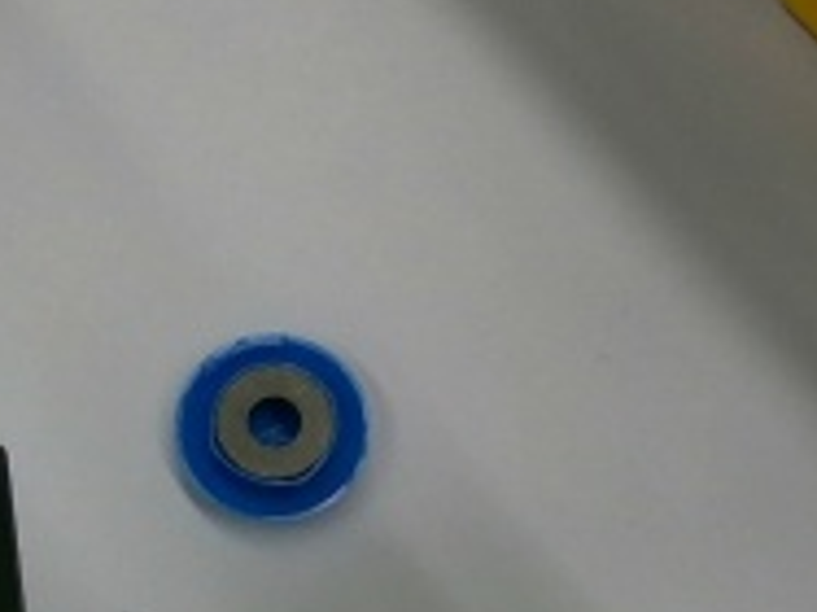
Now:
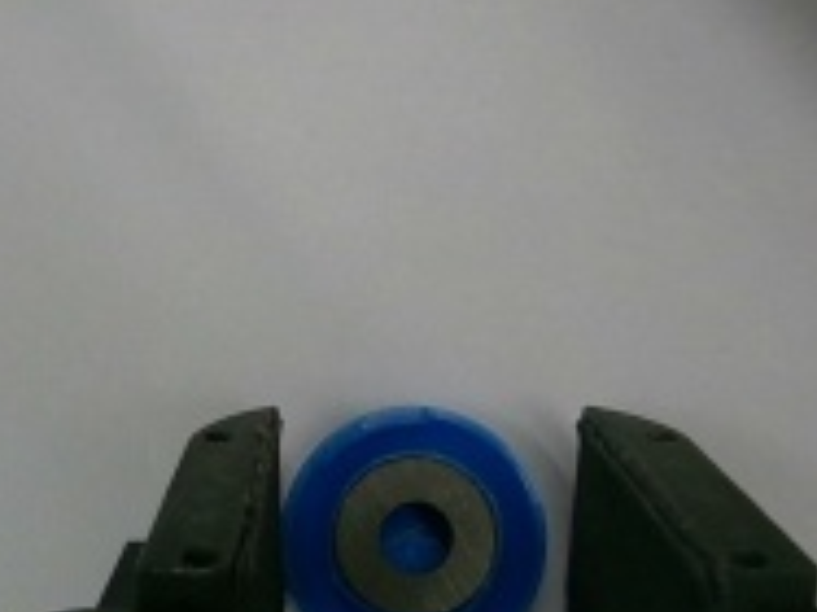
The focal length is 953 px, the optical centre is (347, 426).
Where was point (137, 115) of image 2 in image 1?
[72, 141]
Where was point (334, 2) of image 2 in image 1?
[224, 76]
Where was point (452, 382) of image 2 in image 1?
[295, 342]
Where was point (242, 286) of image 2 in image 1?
[143, 265]
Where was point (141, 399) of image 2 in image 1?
[60, 342]
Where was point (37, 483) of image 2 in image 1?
out of view
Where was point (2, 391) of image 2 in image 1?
out of view
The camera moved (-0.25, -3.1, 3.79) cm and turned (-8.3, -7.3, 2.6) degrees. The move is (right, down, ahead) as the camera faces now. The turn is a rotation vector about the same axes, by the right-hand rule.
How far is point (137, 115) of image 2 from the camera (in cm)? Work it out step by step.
Match in image 1: (72, 141)
Lens distortion: small
With the camera's turn undone = (72, 141) rotated by (8.3, 7.3, -2.6) degrees = (172, 4)
Disparity in y = 4 - 115 = -111 px
Pixels from centre = 4 - 426 = -422 px
Depth = (focal length * move down - pixels from centre * move ahead) / disparity = (953 * (-3.1) - (-422) * 3.79) / (-111) = (-2954.3 - (-1599.38)) / (-111) = -1354.92 / (-111) = 12.2 cm
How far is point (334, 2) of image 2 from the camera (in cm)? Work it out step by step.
Match in image 1: (224, 76)
Lens distortion: small
With the camera's turn undone = (224, 76) rotated by (8.3, 7.3, -2.6) degrees = (322, -83)
Disparity in y = -83 - 2 = -85 px
Pixels from centre = -83 - 426 = -509 px
Depth = (focal length * move down - pixels from centre * move ahead) / disparity = (953 * (-3.1) - (-509) * 3.79) / (-85) = (-2954.3 - (-1929.11)) / (-85) = -1025.19 / (-85) = 12.1 cm
